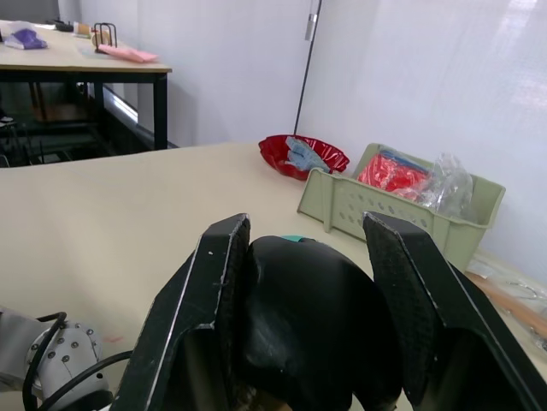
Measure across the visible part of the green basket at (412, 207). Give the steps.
True span: about 29.0 cm
Edge pixels: (309, 173), (485, 231)
Apparent span = sqrt((485 - 309)^2 + (231 - 173)^2) = 185 px
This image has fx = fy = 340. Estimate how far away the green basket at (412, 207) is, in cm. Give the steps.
Distance = focal length * true span / apparent span = 340 * 29.0 / 185 = 53.3 cm
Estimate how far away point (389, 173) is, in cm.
68.6
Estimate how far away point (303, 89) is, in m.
1.042
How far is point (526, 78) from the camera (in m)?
0.621
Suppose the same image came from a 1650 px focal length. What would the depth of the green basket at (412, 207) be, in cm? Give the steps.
Distance = focal length * true span / apparent span = 1650 * 29.0 / 185 = 258.6 cm
